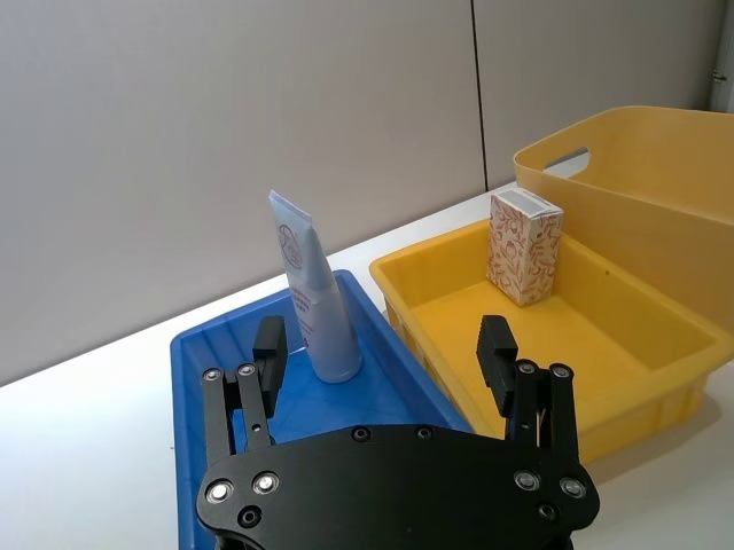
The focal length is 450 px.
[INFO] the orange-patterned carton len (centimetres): 9.9
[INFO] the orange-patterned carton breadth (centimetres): 6.0
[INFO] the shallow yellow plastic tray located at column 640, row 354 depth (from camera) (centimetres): 34.4
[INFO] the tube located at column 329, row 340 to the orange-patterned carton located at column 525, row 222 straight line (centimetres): 18.4
